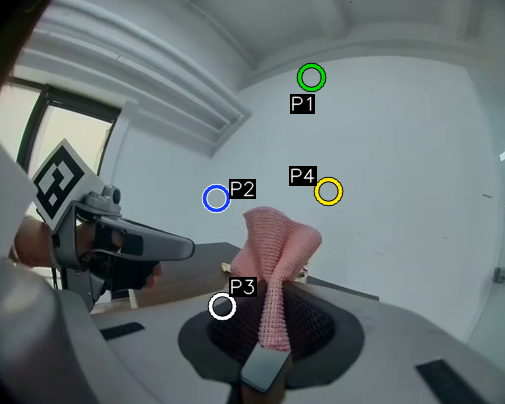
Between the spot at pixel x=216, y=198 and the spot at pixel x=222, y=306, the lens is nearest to the spot at pixel x=222, y=306.
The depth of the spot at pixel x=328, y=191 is 843 mm.
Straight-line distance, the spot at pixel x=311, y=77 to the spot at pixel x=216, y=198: 1549 mm.
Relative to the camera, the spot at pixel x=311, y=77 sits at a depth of 1088 mm.
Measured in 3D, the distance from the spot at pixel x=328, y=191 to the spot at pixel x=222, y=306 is 939 mm.
